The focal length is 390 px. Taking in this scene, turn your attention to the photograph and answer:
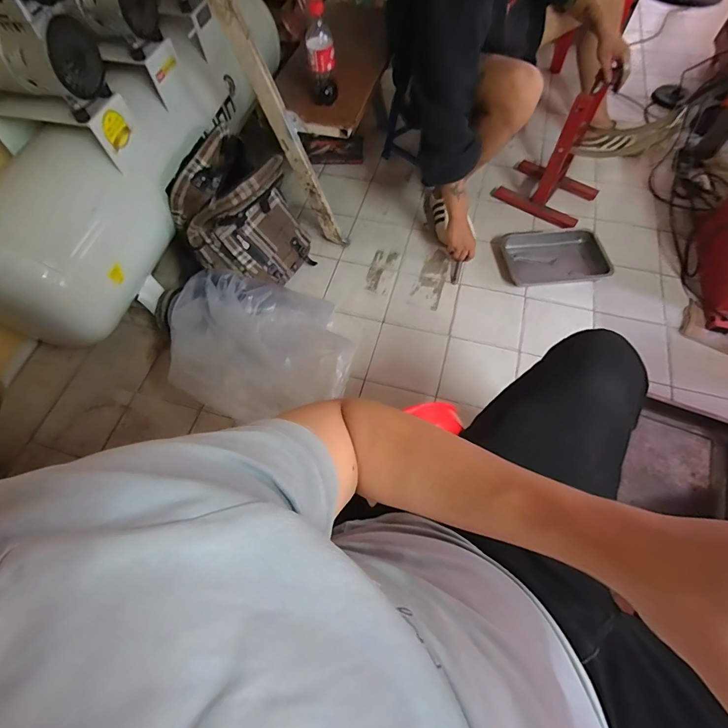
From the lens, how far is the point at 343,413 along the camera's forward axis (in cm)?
33.2

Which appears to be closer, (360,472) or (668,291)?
(360,472)

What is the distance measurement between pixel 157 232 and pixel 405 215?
77.1 centimetres

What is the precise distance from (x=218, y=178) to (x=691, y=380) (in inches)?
51.49

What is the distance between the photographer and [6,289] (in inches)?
30.68

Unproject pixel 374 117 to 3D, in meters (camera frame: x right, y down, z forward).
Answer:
(0.039, -0.953, 1.523)

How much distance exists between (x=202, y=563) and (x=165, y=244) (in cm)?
105.0

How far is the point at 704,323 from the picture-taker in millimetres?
1094

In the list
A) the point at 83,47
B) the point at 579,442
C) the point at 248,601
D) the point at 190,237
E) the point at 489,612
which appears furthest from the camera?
the point at 190,237

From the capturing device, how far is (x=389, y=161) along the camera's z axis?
1460 millimetres

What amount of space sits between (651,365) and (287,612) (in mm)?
1215

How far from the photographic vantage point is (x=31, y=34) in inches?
25.90

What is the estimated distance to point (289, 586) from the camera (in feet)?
0.570

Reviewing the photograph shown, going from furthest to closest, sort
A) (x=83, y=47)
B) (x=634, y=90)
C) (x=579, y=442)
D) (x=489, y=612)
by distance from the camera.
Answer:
1. (x=634, y=90)
2. (x=83, y=47)
3. (x=579, y=442)
4. (x=489, y=612)

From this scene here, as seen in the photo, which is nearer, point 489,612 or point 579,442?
point 489,612

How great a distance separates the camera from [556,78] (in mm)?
1600

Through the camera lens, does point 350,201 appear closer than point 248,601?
No

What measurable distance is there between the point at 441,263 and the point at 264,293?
1.873ft

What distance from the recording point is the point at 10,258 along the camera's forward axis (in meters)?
0.714

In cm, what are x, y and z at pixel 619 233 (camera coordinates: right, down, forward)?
(82.7, -42.1, 127.2)

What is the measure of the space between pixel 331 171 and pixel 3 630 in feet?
5.093

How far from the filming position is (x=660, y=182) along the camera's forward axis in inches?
51.88

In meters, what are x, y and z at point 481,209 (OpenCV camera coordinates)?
(0.404, -0.531, 1.347)
